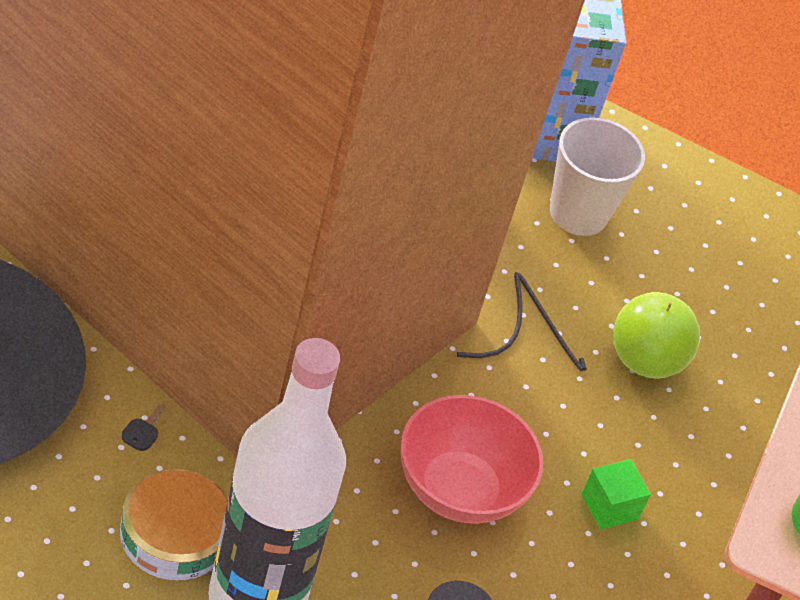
Operator: Along the viewing direction, how far away is point [534, 165]? No need to be exact.
Robot: 2.0 m
Operator: dist the can at [173, 524] to the cube at [616, 494]? No need to be exact.
Robot: 0.4 m
Operator: Find the distance between the bottle at [283, 489] and the camera. No need to be exact.
Robot: 1.5 m
Operator: For this image, determine the depth of the cube at [616, 494]. No need to be exact.
Robot: 1.7 m
Operator: Find the distance between the bottle at [283, 489] and the key at [142, 431]. No need to be exact.
Robot: 0.3 m
Operator: Verify: the can at [173, 524] has smaller depth from the camera than point [613, 72]. (yes/no)
Robot: Yes
Operator: From where this photo was taken, how far away is the key at [142, 431]? No need to be exact.
Robot: 1.7 m
